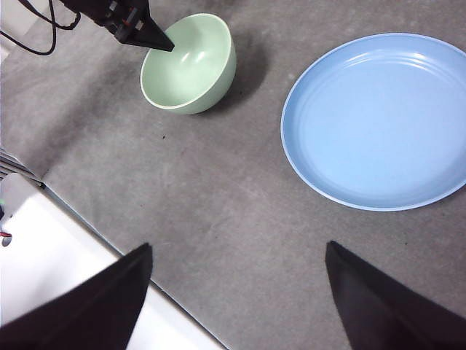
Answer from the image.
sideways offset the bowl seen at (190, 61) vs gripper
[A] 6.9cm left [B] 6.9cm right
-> A
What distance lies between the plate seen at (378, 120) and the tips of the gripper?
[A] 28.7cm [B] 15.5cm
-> A
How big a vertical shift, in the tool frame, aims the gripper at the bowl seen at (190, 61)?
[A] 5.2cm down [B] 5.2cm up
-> B
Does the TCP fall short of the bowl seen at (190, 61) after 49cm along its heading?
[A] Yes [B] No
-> B
